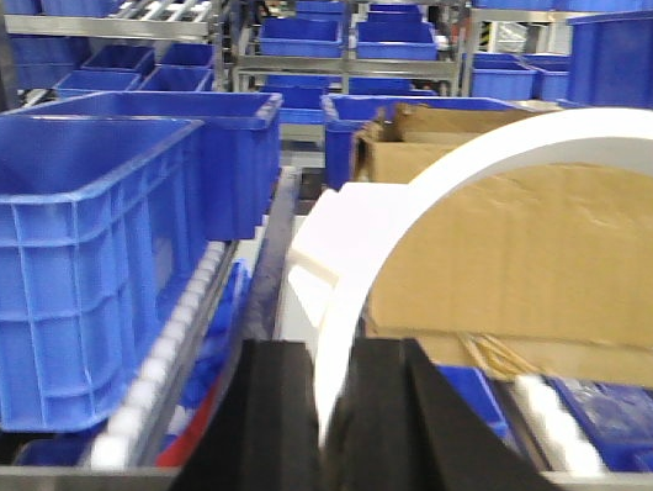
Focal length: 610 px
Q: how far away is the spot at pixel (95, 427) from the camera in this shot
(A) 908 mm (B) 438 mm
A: B
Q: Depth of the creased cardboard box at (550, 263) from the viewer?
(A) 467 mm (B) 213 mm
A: A
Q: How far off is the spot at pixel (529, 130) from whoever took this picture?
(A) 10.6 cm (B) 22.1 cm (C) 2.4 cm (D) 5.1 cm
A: A
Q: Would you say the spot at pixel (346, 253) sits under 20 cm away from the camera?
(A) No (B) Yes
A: B
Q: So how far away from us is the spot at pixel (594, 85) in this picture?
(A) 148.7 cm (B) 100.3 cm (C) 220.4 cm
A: B
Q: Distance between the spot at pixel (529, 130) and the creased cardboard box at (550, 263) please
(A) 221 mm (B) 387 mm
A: B
